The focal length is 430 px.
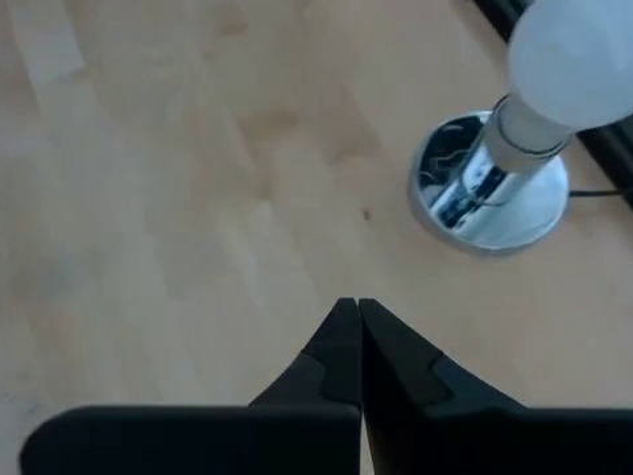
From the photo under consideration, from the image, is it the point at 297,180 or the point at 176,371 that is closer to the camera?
the point at 176,371

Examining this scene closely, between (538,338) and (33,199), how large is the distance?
336mm

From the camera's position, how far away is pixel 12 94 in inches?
12.22

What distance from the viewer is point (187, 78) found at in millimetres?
312

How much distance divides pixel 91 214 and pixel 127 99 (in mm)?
89

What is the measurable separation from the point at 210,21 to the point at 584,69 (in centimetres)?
27.0

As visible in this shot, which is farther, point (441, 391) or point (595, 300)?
point (595, 300)

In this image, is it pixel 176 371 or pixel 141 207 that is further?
pixel 141 207

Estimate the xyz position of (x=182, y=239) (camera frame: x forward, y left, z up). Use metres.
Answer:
(0.276, 0.086, -0.001)

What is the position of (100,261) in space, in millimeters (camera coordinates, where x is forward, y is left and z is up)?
(272, 138, -16)

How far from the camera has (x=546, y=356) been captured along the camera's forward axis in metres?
0.251

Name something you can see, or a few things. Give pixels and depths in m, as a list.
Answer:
- lightbulb (598, 53): 0.149 m

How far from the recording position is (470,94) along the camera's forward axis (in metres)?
0.304

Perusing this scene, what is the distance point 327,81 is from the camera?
30.9 cm

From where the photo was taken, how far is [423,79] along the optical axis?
1.013 ft

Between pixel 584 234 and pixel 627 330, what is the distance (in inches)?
2.46

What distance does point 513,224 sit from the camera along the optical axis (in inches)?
10.56

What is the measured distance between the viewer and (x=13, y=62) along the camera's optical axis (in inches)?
12.54
